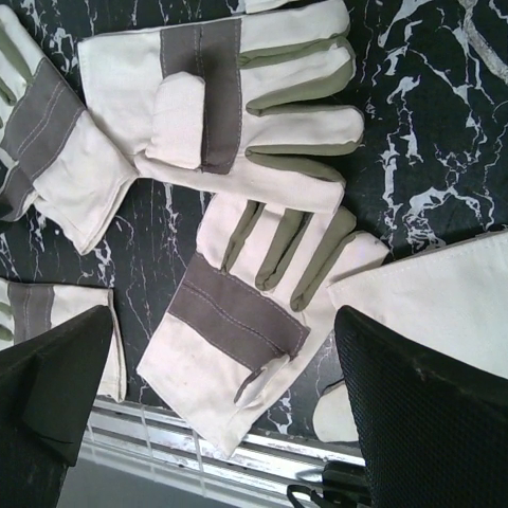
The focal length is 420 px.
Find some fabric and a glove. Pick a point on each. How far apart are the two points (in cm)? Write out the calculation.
Fabric: at (231, 344), depth: about 38.0 cm
Glove: at (12, 97), depth: about 42.9 cm
Offset across the image: about 33.6 cm
Depth offset = 42.9 - 38.0 = 4.9 cm
Total distance = sqrt(offset across the image^2 + depth offset^2) = sqrt(33.6^2 + 4.9^2) = 34.0 cm
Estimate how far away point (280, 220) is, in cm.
32.5
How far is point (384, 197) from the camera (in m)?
0.297
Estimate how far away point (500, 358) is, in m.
0.279
